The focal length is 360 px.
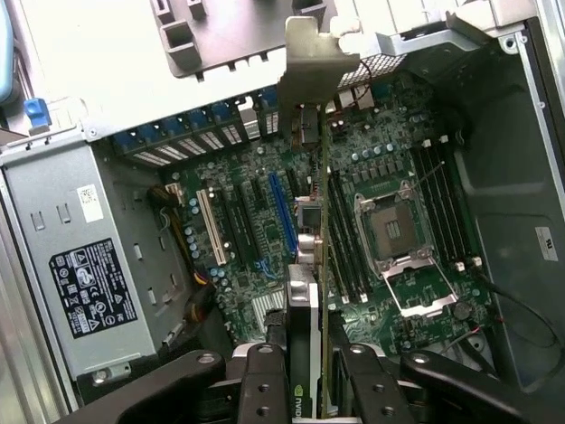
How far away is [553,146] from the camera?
0.859 ft

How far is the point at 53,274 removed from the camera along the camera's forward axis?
26.0cm

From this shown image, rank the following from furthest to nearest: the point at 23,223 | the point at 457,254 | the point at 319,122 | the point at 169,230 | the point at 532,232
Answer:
the point at 457,254 > the point at 169,230 > the point at 532,232 > the point at 23,223 > the point at 319,122

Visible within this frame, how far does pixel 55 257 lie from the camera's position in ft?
0.85

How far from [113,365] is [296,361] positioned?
0.660ft

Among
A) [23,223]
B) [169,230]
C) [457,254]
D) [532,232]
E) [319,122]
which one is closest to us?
[319,122]

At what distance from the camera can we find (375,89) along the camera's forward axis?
39.6 cm

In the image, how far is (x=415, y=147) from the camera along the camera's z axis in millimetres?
406

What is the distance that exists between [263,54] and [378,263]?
28.1 cm

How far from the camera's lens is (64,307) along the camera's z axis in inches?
10.27

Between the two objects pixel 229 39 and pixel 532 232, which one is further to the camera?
pixel 229 39

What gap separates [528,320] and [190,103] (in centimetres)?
38.4

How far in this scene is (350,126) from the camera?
40.7 cm

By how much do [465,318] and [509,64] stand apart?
0.907 ft

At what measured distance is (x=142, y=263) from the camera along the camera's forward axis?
0.950ft

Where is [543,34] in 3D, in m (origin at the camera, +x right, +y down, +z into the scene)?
(0.191, -0.130, 0.259)

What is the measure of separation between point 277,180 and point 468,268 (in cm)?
23.9

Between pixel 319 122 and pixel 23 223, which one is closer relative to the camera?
pixel 319 122

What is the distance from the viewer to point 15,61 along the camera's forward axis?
16.13 inches

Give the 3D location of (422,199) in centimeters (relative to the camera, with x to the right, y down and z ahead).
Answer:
(16.2, -1.5, 41.0)

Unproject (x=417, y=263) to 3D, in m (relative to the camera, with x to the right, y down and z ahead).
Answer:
(0.152, 0.058, 0.400)

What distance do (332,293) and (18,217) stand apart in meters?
0.31

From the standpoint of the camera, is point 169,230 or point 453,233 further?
point 453,233
